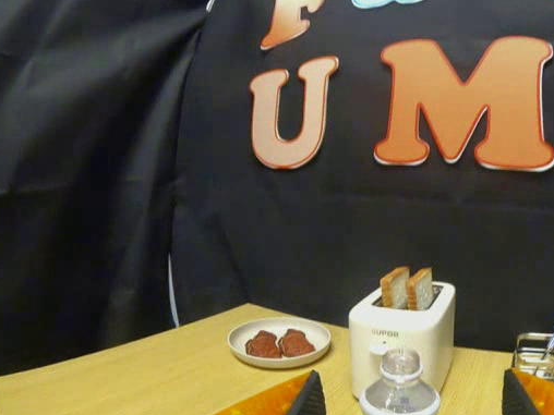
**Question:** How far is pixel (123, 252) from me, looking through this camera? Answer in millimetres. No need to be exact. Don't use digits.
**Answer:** nine hundred ninety millimetres

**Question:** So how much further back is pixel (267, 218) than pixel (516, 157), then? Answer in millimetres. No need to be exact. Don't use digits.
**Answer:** three hundred eighty-three millimetres

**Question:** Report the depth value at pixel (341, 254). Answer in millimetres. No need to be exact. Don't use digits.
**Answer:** six hundred ninety-six millimetres

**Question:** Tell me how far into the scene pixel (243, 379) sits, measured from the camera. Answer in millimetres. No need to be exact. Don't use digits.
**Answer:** four hundred eighty-six millimetres

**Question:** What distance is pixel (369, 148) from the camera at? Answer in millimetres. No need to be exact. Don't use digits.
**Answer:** six hundred forty millimetres

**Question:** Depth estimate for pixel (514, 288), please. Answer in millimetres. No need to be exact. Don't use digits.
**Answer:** four hundred sixty-six millimetres

